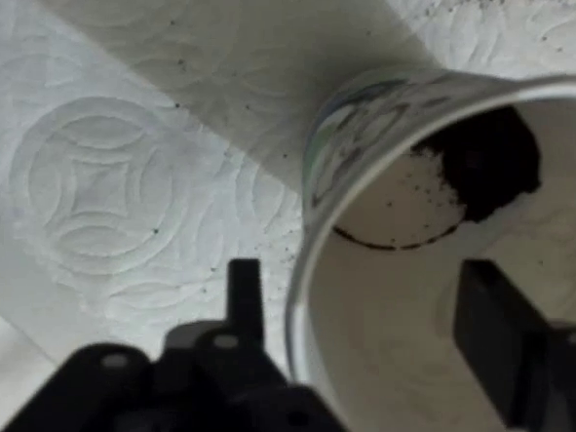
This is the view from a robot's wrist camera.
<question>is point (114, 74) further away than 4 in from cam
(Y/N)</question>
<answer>Y</answer>
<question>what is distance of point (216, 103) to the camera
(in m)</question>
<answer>Approximately 0.227 m.</answer>
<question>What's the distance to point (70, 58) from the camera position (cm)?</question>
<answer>21.7 cm, roughly.</answer>
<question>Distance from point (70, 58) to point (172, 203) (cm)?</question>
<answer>About 5.6 cm.</answer>
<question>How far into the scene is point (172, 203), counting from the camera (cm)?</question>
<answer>Its depth is about 23.6 cm.</answer>
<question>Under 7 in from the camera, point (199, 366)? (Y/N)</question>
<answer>Y</answer>
